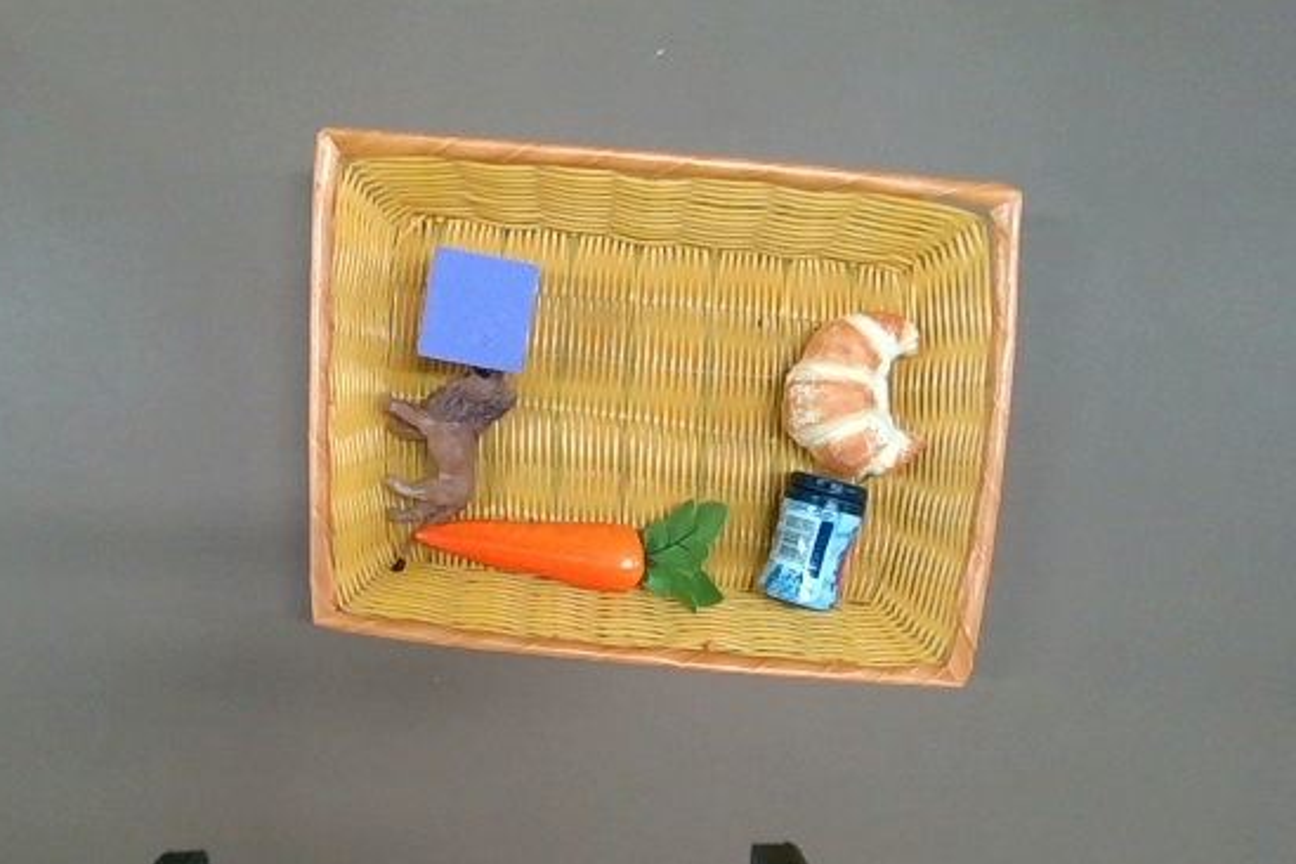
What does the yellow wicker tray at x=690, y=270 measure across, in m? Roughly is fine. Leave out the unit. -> 0.39
